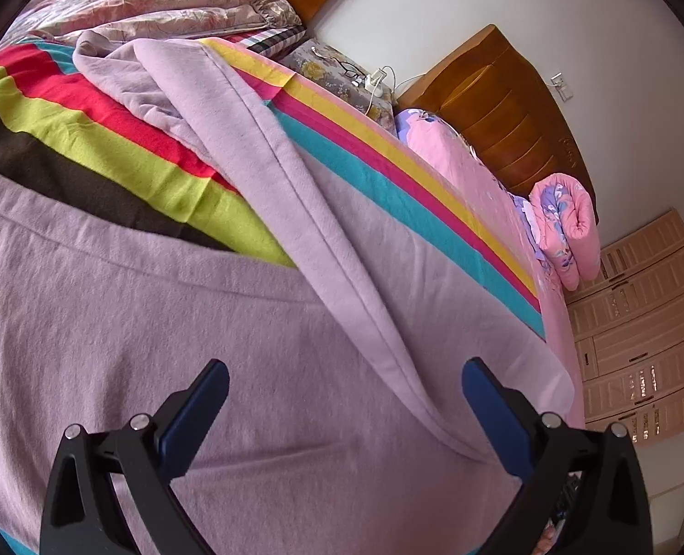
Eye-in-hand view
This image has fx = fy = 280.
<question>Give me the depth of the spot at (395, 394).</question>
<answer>7.4 inches</answer>
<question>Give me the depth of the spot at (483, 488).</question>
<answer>8.1 inches</answer>
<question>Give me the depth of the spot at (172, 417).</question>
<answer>2.6 inches</answer>
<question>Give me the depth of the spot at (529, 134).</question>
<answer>43.6 inches</answer>
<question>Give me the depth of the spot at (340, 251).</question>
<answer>6.9 inches</answer>
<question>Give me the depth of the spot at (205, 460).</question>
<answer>4.1 inches</answer>
